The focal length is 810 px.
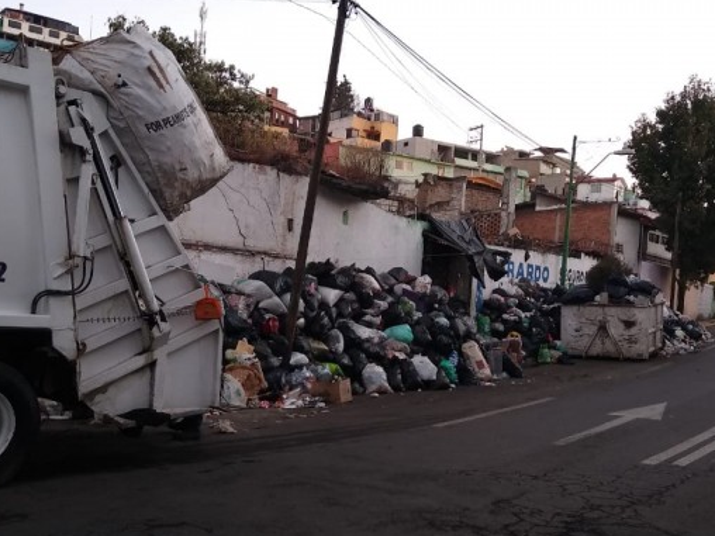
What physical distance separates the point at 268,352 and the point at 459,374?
4580 millimetres

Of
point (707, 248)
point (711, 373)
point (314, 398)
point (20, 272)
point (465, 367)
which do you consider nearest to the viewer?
point (20, 272)

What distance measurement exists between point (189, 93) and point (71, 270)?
1.96 m

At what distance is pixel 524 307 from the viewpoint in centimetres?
2314

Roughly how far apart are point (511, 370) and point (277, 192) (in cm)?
633

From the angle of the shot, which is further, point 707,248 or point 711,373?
point 707,248

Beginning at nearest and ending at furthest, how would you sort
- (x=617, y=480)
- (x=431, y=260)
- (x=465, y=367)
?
(x=617, y=480) → (x=465, y=367) → (x=431, y=260)

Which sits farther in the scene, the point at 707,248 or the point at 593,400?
the point at 707,248

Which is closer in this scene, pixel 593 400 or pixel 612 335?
pixel 593 400

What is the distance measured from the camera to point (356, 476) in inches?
272

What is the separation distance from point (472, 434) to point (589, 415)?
2.66 m

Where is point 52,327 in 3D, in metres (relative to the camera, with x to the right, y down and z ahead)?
(-2.27, 0.45, 6.15)

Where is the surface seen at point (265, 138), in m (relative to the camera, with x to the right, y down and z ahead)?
(-2.09, -2.93, 18.90)

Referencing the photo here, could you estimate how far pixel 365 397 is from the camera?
13.2 meters

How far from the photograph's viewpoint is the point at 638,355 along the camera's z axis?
70.2 feet

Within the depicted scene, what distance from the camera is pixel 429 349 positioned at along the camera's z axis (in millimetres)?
15442

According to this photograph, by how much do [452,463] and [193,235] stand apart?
9.69 meters

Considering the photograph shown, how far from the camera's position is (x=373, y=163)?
22038mm

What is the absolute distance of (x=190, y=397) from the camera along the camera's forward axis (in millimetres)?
7094

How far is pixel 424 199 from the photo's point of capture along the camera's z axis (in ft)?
109

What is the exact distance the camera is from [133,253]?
6.70m

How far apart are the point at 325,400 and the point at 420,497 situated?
6.23 m

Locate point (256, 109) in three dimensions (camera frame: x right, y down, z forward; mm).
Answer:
(-3441, -5434, 28561)
